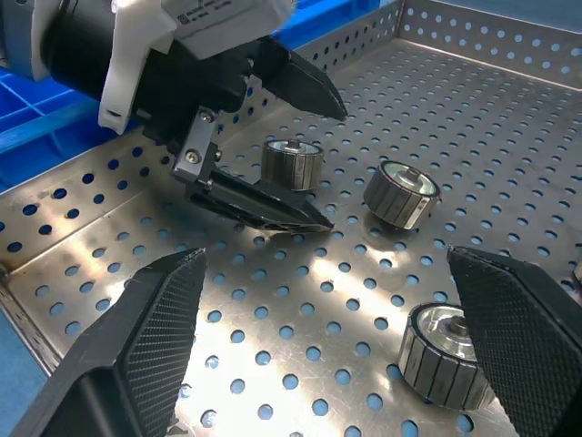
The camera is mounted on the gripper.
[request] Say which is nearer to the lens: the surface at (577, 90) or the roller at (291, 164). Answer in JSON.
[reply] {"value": "roller at (291, 164)"}
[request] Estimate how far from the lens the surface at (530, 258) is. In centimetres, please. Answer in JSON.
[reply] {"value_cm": 20}
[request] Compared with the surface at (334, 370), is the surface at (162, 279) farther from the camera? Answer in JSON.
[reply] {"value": false}
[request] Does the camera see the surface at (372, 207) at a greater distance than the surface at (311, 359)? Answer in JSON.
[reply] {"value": true}
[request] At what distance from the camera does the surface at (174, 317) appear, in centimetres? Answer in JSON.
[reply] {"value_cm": 8}
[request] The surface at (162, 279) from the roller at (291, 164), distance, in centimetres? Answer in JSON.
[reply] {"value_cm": 14}
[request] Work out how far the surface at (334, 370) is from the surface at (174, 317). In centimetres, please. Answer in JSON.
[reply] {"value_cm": 10}
